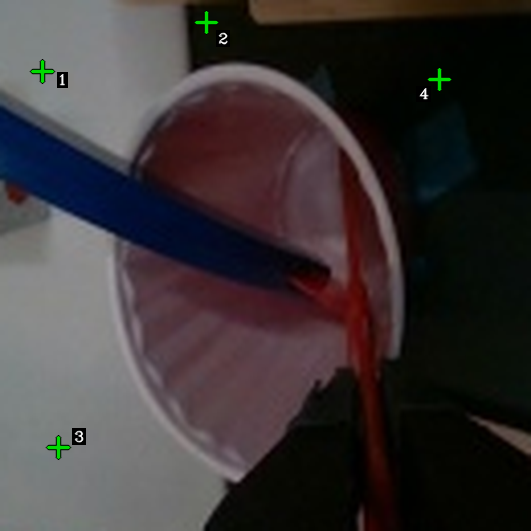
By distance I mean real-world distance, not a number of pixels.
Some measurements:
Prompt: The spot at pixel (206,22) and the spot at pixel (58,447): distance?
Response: ~218 mm

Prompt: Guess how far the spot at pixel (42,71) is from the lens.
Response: ~366 mm

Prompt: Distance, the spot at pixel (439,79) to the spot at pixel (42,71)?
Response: ~214 mm

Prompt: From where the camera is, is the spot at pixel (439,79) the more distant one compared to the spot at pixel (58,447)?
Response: no

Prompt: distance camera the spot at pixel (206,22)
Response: ~325 mm

